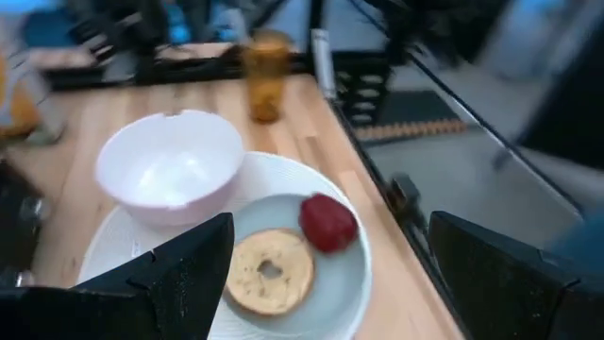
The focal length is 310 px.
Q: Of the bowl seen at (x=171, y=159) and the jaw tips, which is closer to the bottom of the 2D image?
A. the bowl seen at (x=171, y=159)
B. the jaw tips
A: B.
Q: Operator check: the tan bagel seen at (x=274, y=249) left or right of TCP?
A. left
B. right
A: A.
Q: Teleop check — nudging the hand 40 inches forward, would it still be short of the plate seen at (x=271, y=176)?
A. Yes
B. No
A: B.
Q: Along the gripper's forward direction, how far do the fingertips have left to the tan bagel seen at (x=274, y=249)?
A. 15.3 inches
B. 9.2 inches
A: B.
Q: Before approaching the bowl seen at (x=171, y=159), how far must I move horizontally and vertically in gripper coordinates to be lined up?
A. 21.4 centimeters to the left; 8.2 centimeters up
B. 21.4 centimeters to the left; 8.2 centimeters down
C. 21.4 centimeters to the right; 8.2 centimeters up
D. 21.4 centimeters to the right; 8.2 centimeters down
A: B.
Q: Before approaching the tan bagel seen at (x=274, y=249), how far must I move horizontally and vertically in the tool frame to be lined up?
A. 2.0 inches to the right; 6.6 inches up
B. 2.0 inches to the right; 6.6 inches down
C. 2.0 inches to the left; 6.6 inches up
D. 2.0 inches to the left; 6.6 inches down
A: D.
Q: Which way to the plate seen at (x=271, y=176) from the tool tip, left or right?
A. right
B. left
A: B.
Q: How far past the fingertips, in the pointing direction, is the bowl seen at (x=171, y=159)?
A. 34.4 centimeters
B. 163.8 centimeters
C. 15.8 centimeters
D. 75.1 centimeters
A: A.
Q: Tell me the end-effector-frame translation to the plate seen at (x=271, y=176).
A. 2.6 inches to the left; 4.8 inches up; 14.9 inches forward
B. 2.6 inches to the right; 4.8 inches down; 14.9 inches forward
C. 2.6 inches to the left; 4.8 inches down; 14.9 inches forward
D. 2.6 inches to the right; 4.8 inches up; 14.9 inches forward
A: C.
